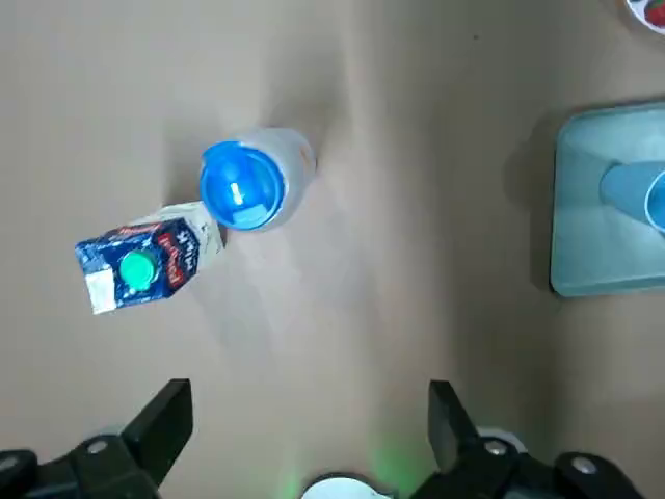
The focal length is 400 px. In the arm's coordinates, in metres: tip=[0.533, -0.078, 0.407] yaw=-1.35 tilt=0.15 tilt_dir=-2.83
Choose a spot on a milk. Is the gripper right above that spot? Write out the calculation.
Milk: pixel (145, 266)
Where the gripper would land: (329, 210)
Gap right in the picture: about -0.167 m
Gap up in the picture: about -0.018 m
Picture right, in the arm's axes = (cos(yaw), sin(yaw)) = (cos(-1.35), sin(-1.35)) = (0.219, -0.976)
Picture up, in the arm's axes = (-sin(yaw), cos(yaw)) = (0.976, 0.219)
Move = gap right * picture right + gap up * picture up = -0.167 * (0.219, -0.976) + (-0.018) * (0.976, 0.219) = (-0.054, 0.159) m
Goal = tip + move = (0.533, -0.078) + (-0.054, 0.159) = (0.479, 0.081) m
Length of the move = sqrt((-0.054)^2 + 0.159^2) = 0.168 m
Lined up (within 0.02 m)? 0.168 >= 0.02, so no
